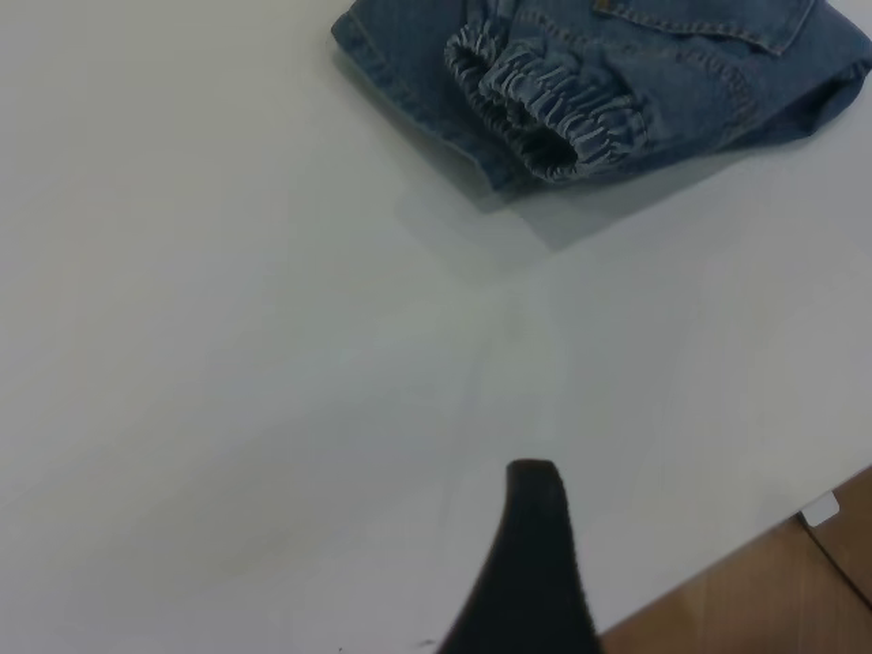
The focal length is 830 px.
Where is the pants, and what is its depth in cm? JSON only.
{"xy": [613, 68], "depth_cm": 46.1}
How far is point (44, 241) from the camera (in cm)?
47.0
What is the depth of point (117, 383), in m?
0.429
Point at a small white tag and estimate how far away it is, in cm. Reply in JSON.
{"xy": [819, 510], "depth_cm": 45.3}
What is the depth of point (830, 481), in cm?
45.8
